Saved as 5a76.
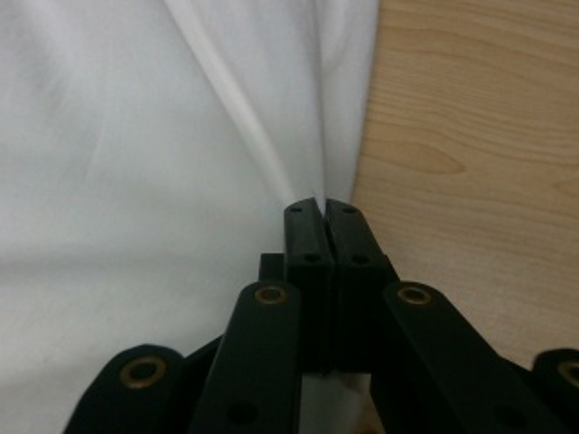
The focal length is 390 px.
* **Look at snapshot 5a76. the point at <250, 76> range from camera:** 0.128 m.
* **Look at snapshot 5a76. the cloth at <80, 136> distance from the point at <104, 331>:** 0.059 m.
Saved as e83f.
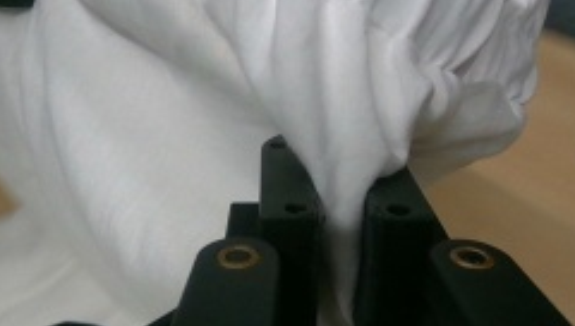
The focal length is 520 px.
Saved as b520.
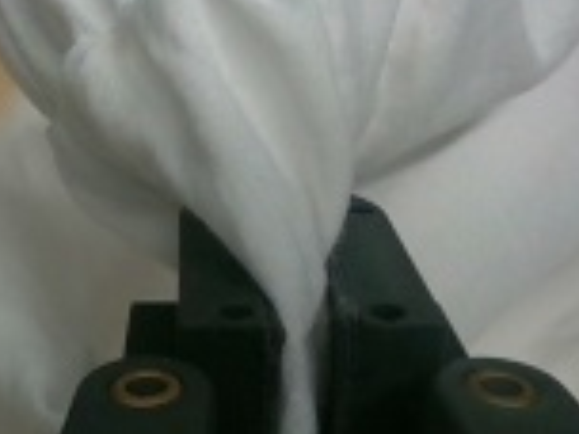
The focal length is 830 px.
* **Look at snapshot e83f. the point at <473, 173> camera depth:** 0.318 m.
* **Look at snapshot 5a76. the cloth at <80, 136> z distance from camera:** 0.114 m.
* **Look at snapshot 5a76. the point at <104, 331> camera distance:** 0.089 m.
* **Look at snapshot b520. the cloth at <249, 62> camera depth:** 0.097 m.
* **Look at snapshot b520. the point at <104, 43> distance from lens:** 0.104 m.
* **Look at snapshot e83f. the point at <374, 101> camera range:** 0.088 m.
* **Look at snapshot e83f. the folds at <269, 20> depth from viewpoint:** 0.091 m.
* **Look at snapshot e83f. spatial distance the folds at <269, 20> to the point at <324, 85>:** 0.016 m.
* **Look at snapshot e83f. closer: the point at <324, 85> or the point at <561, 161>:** The point at <324, 85>.
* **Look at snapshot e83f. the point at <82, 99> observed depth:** 0.141 m.
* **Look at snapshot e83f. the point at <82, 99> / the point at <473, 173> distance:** 0.245 m.
